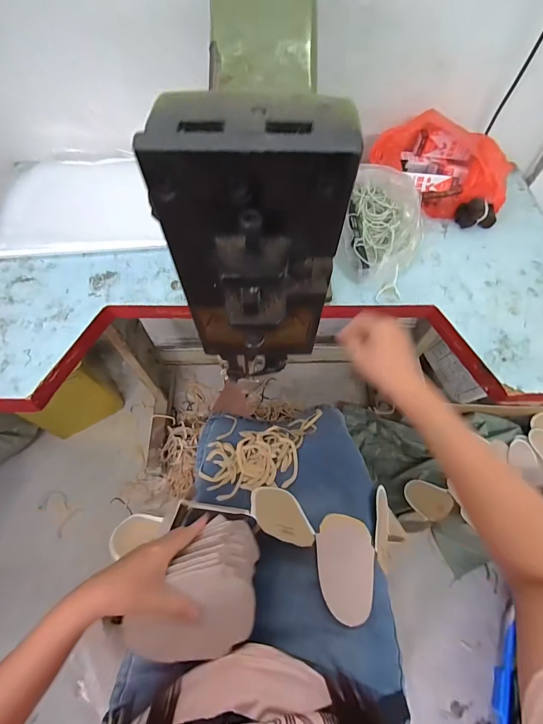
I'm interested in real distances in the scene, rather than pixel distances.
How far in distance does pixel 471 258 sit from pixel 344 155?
566 millimetres

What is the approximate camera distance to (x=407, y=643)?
0.91 metres

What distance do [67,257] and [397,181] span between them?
53.1 cm

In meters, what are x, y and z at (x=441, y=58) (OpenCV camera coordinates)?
(0.278, -0.498, 0.553)

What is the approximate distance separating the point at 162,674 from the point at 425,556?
846mm

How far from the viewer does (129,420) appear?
46.02 inches

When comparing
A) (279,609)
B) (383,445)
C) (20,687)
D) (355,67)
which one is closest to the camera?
(20,687)

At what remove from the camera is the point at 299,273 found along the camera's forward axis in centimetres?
16.2

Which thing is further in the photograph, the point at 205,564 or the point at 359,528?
the point at 359,528

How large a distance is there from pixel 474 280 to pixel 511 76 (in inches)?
13.88

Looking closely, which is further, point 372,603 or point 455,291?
point 455,291

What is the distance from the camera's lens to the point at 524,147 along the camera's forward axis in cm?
66.1

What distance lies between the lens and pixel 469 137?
0.59 meters

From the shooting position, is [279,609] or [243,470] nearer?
[279,609]

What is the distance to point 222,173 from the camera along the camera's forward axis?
0.11m

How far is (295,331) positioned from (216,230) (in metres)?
0.08

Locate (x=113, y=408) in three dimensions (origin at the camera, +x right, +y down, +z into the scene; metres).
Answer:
(-0.561, 0.165, 1.186)

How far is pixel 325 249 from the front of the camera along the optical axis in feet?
0.46

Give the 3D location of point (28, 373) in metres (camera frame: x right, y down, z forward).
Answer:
(-0.329, 0.016, 0.452)

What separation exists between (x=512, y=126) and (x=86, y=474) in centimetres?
140.4

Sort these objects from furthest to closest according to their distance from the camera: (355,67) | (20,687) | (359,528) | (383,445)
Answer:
(383,445)
(355,67)
(359,528)
(20,687)

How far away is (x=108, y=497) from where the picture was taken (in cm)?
106.0

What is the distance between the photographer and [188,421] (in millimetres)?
1173
